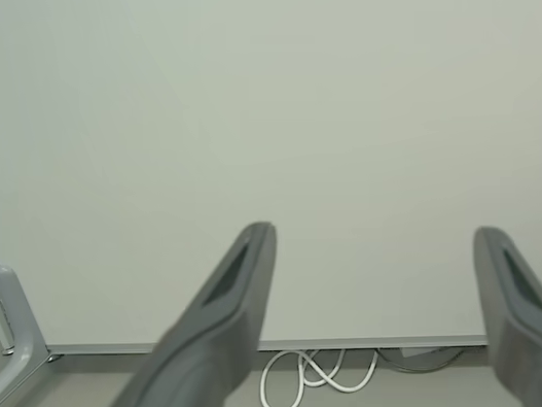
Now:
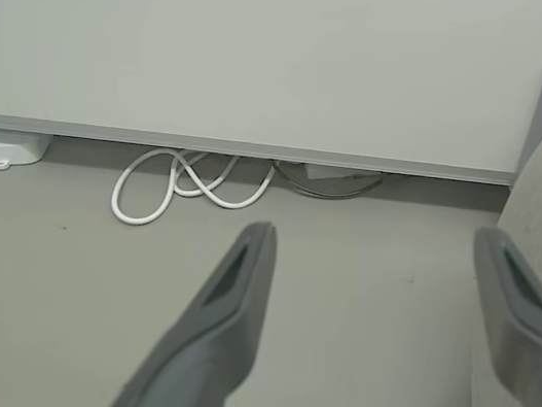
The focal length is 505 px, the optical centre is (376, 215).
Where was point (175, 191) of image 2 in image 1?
[305, 383]
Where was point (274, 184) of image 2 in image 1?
[378, 367]
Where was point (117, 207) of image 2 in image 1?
[265, 402]
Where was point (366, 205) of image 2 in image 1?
[453, 374]
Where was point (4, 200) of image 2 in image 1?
out of view
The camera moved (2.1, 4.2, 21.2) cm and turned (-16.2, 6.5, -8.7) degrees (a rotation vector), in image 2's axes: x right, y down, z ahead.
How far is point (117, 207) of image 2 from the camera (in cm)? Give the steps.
In image 1: (265, 402)
Lens distortion: small
Corrected for the turn = (265, 402) rotated by (16.2, -6.5, 8.7) degrees = (195, 233)
Parallax in x = 195 - 117 = 78 px
Pixels from centre = 195 - 376 = -181 px
Depth = (focal length * move right - pixels from centre * move ahead) / parallax = (505 * 2.1 - (-181) * 21.2) / 78 = (1060.5 - (-3837.2)) / 78 = 4897.7 / 78 = 62.8 cm
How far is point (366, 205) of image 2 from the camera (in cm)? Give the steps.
In image 1: (453, 374)
Lens distortion: small
Corrected for the turn = (453, 374) rotated by (16.2, -6.5, 8.7) degrees = (380, 231)
Parallax in y = 231 - 205 = 26 px
Pixels from centre = 231 - 215 = 16 px
Depth = (focal length * move down - pixels from centre * move ahead) / parallax = (505 * 4.2 - 16 * 21.2) / 26 = (2121 - 339.2) / 26 = 1781.8 / 26 = 68.5 cm
